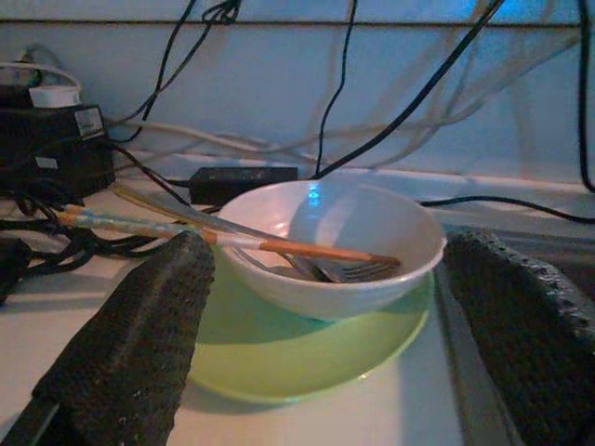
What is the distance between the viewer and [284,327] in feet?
0.850

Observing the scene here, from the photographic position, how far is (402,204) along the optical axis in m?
0.304

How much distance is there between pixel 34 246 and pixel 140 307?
1.122ft

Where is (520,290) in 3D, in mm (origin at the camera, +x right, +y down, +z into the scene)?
(42, 13, 71)

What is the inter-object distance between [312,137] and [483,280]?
382mm

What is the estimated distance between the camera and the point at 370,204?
0.323 metres

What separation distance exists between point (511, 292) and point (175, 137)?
0.478 metres

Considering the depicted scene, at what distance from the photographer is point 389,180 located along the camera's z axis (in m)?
0.455

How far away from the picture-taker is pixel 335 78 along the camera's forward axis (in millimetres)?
407

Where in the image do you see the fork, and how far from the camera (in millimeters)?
[339,269], 273 millimeters

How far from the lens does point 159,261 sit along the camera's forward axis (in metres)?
0.081

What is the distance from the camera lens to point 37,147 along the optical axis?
1.358 ft

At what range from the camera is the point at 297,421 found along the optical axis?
20.6cm

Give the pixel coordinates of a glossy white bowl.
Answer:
[335, 242]

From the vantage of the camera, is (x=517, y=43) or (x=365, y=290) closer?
(x=365, y=290)

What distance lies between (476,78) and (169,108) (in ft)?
1.168

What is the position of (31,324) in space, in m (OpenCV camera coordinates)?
(-0.196, 0.073, 0.271)

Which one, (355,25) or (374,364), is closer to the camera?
(374,364)

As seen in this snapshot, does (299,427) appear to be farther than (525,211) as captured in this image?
No
